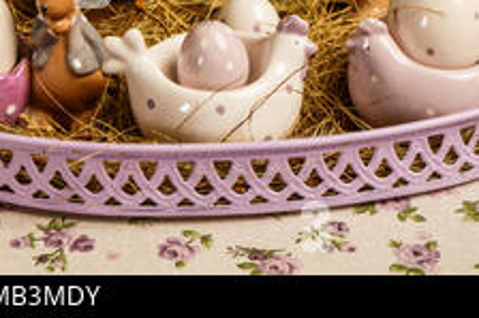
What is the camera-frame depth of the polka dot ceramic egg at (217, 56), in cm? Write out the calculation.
Edges: (175, 62), (250, 62)
Actual span parallel to the image plane ~ 3.4 cm
Apparent span = 250 - 175 = 75 px
Focal length ~ 2380 px
Depth = focal length * actual span / apparent span = 2380 * 3.4 / 75 = 107.9 cm
